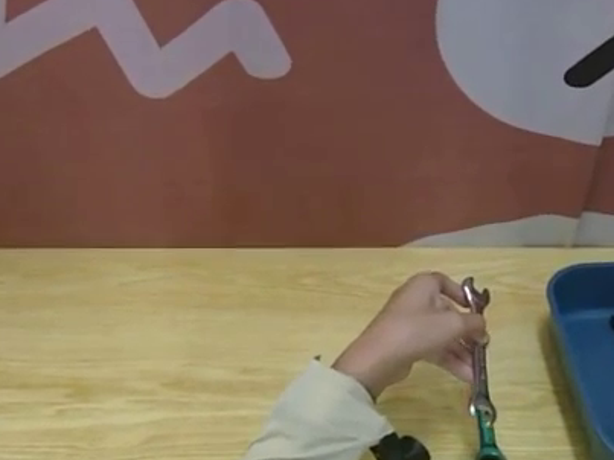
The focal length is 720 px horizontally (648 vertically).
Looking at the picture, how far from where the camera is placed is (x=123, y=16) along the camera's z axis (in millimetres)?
621

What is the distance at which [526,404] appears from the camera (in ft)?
1.958

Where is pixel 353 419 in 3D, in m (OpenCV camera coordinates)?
(0.030, 0.132, 0.446)

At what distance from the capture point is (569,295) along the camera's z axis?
0.608 metres

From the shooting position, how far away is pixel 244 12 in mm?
604

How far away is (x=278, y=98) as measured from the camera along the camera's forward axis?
2.154 ft

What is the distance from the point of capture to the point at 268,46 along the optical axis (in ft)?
2.038

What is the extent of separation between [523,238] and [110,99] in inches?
17.50

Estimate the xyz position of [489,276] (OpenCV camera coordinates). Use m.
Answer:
(0.191, 0.053, 0.730)

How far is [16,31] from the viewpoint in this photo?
0.643 m

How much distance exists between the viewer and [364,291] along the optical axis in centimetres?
71.7

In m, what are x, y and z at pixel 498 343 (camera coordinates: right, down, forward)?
(0.181, 0.119, 0.659)

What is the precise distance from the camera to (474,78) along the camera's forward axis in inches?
24.96

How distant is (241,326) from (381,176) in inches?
8.33
